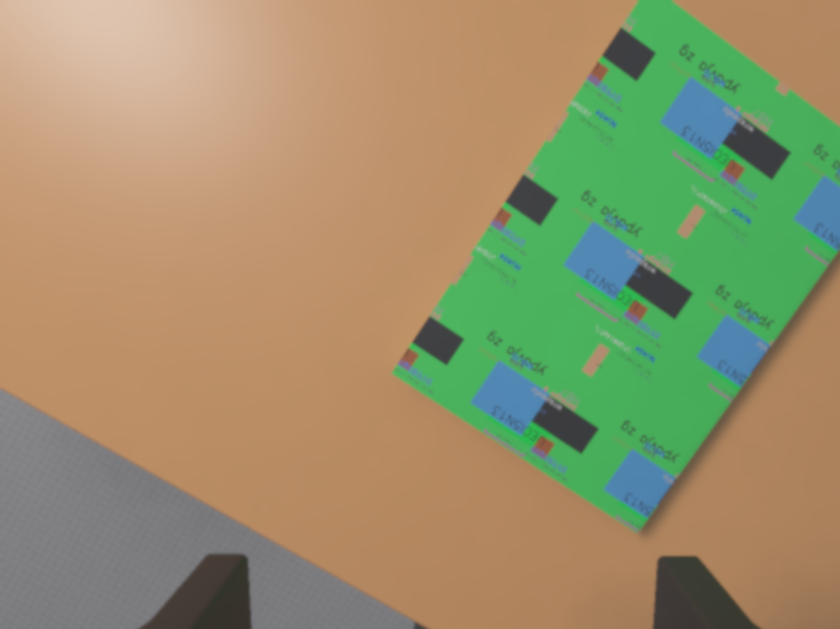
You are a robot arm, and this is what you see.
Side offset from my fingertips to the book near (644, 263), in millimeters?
Right 93mm

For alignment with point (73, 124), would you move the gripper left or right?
Left

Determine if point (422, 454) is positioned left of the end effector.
Yes

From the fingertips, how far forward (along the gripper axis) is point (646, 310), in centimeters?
17.6cm

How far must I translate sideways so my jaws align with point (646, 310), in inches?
Right 3.8in

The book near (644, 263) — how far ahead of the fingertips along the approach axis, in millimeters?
178mm

